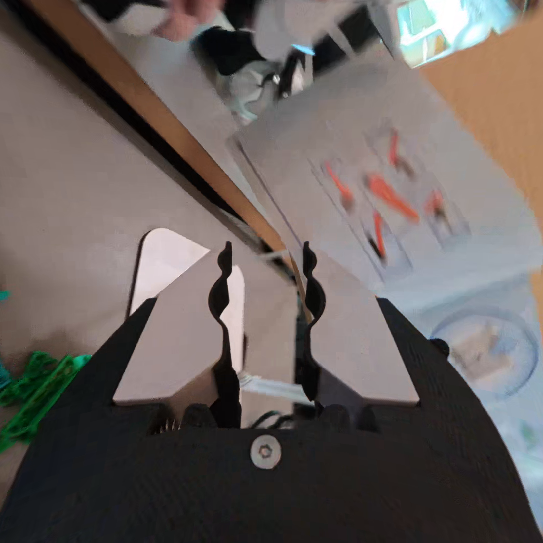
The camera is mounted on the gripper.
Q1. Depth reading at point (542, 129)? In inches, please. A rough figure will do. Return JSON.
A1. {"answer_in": 6}

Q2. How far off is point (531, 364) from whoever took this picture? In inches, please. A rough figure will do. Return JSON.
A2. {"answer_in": 7}

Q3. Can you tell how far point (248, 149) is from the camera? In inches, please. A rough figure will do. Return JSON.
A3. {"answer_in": 7}

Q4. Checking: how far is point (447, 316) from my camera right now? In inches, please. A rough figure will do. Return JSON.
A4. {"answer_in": 7}

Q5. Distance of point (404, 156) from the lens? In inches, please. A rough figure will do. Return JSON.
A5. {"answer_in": 6}

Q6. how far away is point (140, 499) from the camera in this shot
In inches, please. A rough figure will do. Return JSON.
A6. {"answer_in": 2}

